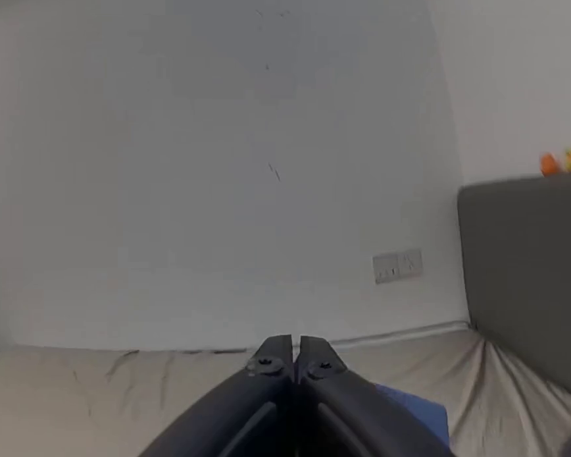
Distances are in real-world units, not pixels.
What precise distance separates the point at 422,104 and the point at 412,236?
0.476 meters

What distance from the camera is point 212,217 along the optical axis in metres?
1.327

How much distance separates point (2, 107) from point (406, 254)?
188.7 cm

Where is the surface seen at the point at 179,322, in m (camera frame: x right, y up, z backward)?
(-0.399, -0.361, -1.364)

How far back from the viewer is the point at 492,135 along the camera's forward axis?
96.1cm

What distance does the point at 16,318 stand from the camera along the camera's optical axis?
4.718 ft

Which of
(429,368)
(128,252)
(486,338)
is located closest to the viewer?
(429,368)

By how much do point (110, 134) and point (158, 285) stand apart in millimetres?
619

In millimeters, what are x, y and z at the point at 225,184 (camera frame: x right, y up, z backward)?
(-213, 157, -1315)

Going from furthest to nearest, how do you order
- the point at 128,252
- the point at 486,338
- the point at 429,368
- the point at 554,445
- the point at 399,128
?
1. the point at 128,252
2. the point at 399,128
3. the point at 486,338
4. the point at 429,368
5. the point at 554,445

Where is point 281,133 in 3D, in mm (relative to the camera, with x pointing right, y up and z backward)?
(-16, 334, -1284)

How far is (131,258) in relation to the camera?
1365 mm

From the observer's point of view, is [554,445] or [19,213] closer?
[554,445]

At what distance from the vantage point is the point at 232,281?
1336mm

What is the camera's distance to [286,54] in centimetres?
126.1

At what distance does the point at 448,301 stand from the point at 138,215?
3.915 feet

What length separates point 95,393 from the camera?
3.336 ft

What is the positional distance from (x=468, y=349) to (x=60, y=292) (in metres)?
1.555

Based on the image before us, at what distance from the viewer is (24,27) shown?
1.353m

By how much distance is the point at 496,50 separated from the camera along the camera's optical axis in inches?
32.15

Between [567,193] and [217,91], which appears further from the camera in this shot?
[217,91]

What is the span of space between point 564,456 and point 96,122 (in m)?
1.717

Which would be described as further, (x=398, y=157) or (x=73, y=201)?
(x=73, y=201)
